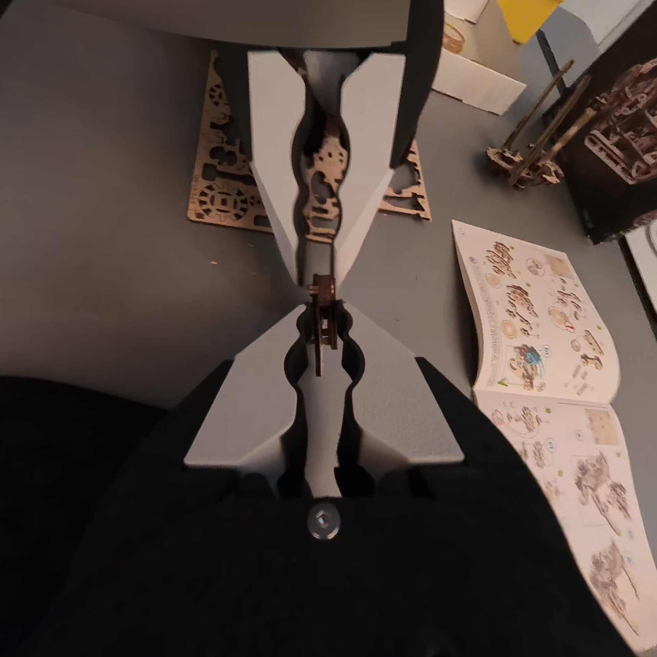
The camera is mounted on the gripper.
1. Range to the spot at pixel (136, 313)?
Approximately 5.8in
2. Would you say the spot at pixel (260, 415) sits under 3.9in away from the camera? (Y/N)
Y
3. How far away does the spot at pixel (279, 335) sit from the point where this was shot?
Approximately 4.2in
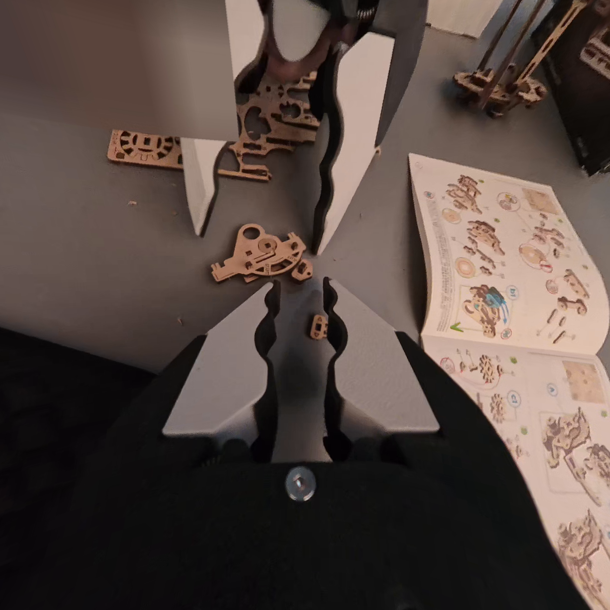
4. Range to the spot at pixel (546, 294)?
Approximately 6.9in
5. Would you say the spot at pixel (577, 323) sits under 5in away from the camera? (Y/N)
N
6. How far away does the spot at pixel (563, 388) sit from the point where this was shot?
Approximately 6.8in
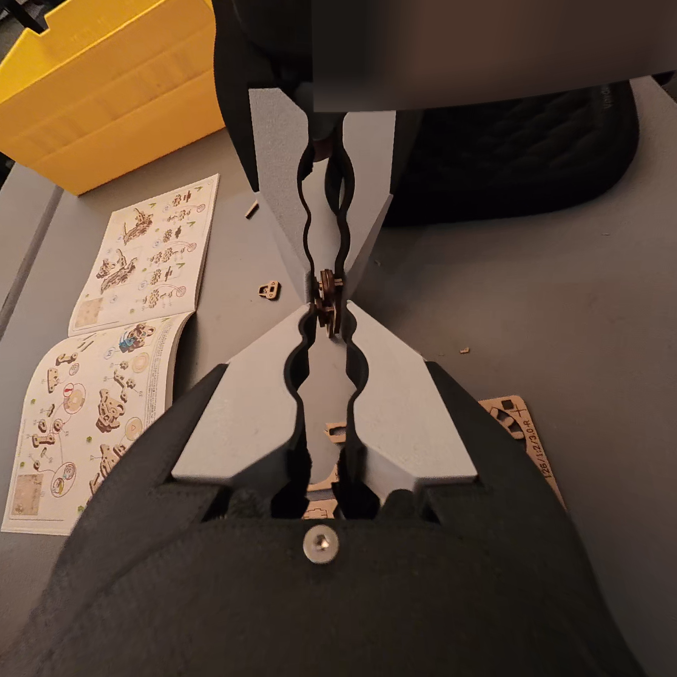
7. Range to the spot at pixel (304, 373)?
Approximately 4.3in
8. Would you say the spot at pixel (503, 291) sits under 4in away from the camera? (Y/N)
N
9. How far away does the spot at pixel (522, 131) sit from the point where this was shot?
Approximately 7.1in
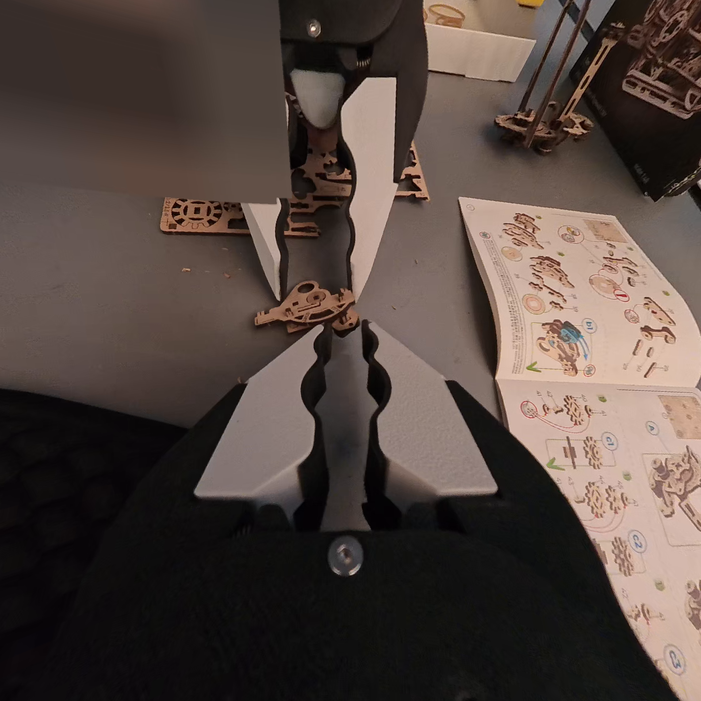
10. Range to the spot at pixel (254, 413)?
Approximately 3.3in
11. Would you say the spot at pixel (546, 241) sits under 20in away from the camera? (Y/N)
Y
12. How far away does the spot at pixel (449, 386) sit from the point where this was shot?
Approximately 3.7in
